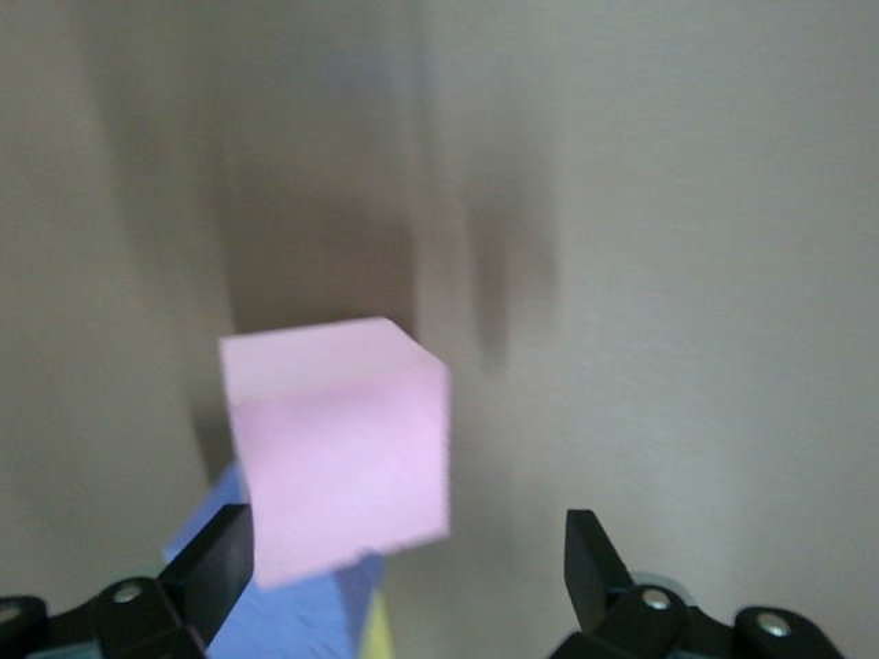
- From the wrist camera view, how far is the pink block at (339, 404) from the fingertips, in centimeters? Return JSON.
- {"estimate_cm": 5}
